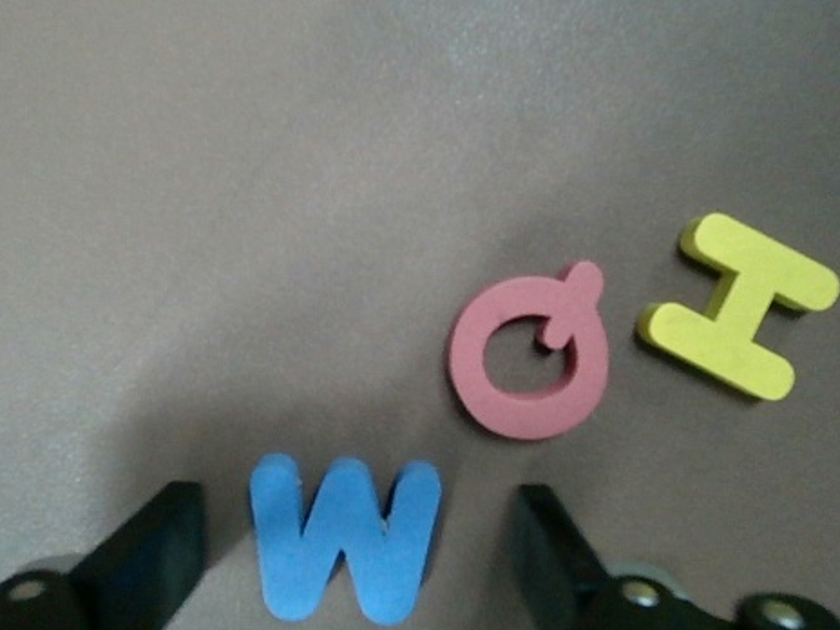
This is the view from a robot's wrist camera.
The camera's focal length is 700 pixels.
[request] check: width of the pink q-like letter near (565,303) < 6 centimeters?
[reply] Yep.
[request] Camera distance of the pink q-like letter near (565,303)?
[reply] 14.0 centimeters.
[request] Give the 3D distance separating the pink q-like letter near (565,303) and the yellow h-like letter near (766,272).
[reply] 4.1 centimeters.
